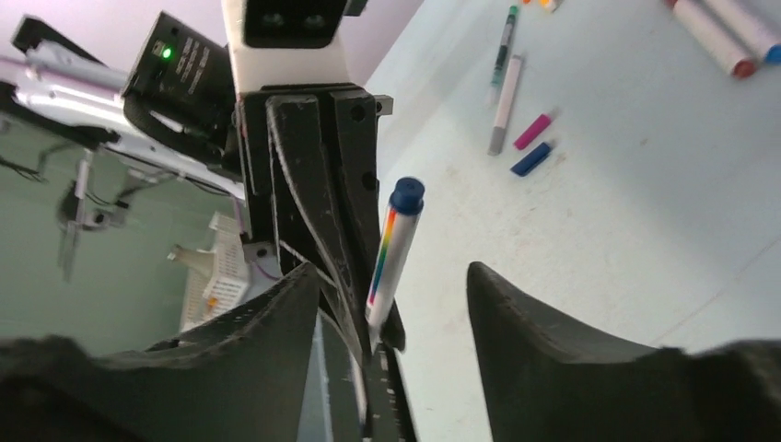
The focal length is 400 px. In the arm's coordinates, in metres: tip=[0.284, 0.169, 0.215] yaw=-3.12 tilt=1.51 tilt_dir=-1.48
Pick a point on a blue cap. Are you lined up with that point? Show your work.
Blue cap: at (405, 202)
Where the gripper would land, going straight down: (391, 269)
Offset right in the image ≈ 0.034 m
Offset up in the image ≈ 0.001 m
Image right, in the arm's axes = (cos(yaw), sin(yaw)) = (cos(-3.12), sin(-3.12)) = (-1.000, -0.022)
Image up, in the arm's axes = (-sin(yaw), cos(yaw)) = (0.022, -1.000)
Move = offset right * image right + offset up * image up = 0.034 * (-1.000, -0.022) + 0.001 * (0.022, -1.000) = (-0.034, -0.002) m
Target = tip + move = (0.284, 0.169) + (-0.034, -0.002) = (0.250, 0.167) m
Length of the move = sqrt((-0.034)^2 + (-0.002)^2) = 0.034 m
Lined up (within 0.02 m)? 0.034 >= 0.02, so no
